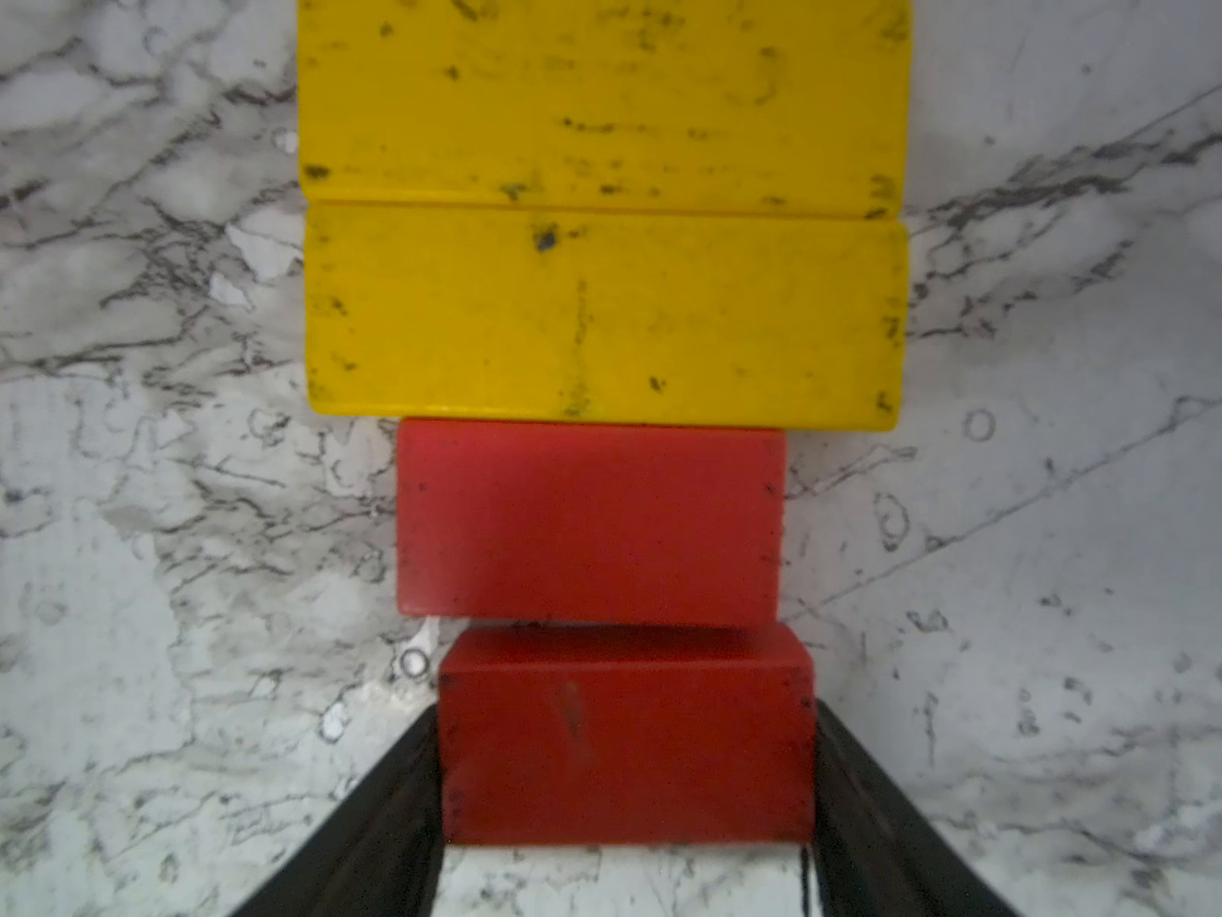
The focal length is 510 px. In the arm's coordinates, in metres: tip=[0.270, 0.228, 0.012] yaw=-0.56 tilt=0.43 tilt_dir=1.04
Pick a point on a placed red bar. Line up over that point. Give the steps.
Placed red bar: at (609, 733)
Where the gripper would land: (633, 740)
Gap right in the picture ≈ -0.004 m
Gap up in the picture ≈ 0.010 m
Picture right, in the arm's axes = (cos(yaw), sin(yaw)) = (cos(-0.56), sin(-0.56)) = (0.847, -0.531)
Picture up, in the arm's axes = (-sin(yaw), cos(yaw)) = (0.531, 0.847)
Move = gap right × picture right + gap up × picture up = -0.004 × (0.847, -0.531) + 0.010 × (0.531, 0.847) = (0.002, 0.011) m
Target = tip + move = (0.270, 0.228) + (0.002, 0.011) = (0.272, 0.239) m
Length of the move = √(0.002² + 0.011²) = 0.011 m
Already lined up (within 0.02 m)? 0.011 < 0.02, so yes
